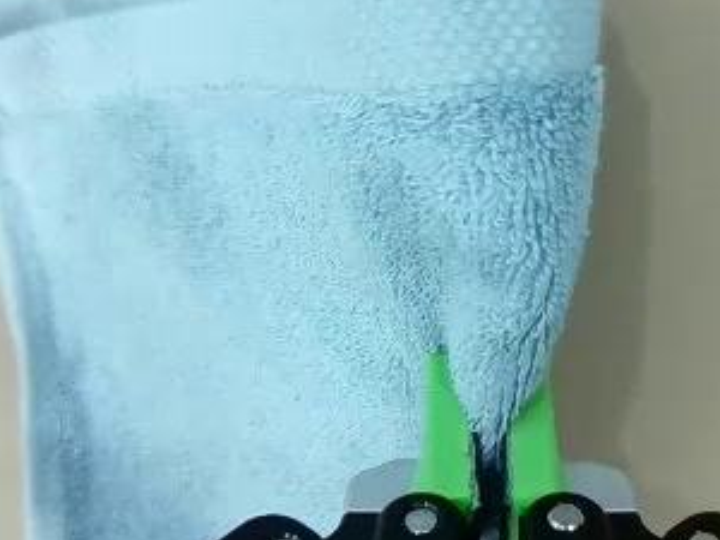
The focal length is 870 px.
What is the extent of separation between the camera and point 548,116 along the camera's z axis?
0.400 feet

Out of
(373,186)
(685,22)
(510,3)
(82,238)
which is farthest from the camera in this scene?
(82,238)

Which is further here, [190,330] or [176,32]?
[190,330]

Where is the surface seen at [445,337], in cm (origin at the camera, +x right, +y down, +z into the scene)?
(1.3, 1.1, 13.8)

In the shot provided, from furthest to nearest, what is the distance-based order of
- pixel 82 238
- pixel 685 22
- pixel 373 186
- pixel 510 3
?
pixel 82 238 > pixel 685 22 > pixel 373 186 > pixel 510 3

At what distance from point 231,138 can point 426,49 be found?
4.6 cm

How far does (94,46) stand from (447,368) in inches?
3.63

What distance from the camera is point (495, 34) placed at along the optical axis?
118 millimetres

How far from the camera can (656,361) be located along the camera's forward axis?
0.186m

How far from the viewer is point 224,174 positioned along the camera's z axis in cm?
15.8

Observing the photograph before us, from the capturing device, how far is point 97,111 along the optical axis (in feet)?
0.551

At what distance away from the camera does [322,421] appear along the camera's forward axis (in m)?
0.169

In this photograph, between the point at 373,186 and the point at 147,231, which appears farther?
the point at 147,231

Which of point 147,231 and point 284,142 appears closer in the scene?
point 284,142

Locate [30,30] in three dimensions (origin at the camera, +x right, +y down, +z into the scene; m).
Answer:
(-0.069, -0.048, 0.167)

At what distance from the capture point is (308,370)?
0.541ft

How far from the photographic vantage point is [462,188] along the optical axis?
129 millimetres

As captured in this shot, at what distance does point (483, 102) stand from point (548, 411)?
0.047 metres

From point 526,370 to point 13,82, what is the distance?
0.401 ft

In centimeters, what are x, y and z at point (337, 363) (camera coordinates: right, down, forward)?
(-0.4, 1.7, 16.0)

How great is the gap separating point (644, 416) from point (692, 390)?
0.042 feet

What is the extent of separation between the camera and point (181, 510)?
195 millimetres
